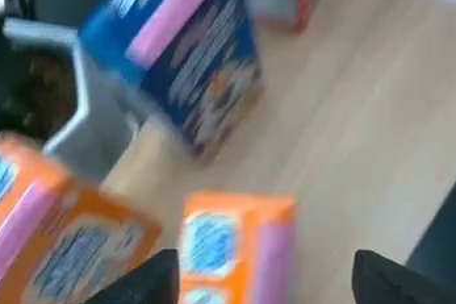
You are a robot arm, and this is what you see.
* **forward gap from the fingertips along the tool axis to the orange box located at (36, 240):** 5.8 centimetres
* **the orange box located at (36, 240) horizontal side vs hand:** left
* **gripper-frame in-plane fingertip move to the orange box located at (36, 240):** left: 8.8 centimetres and down: 2.1 centimetres
